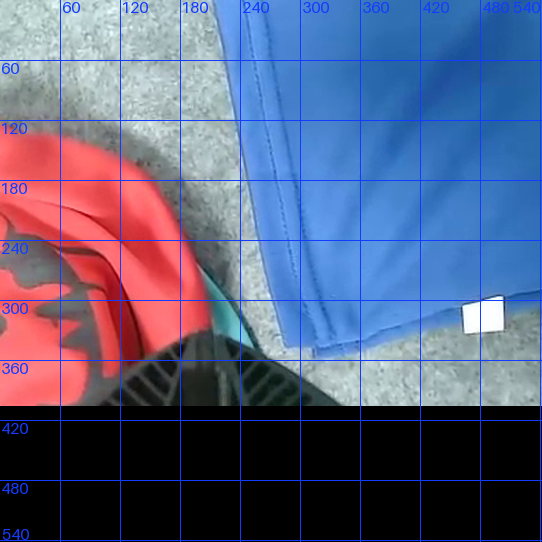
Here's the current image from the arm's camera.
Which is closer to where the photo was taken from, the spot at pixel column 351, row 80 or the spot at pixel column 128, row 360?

The spot at pixel column 128, row 360.

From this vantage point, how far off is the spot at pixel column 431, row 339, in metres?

0.238 metres.

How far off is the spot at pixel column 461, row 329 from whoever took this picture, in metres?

0.236 metres.

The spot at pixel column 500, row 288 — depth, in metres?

0.232 metres.

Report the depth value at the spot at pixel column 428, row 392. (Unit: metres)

0.238 metres.

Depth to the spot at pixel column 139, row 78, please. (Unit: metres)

0.251 metres.

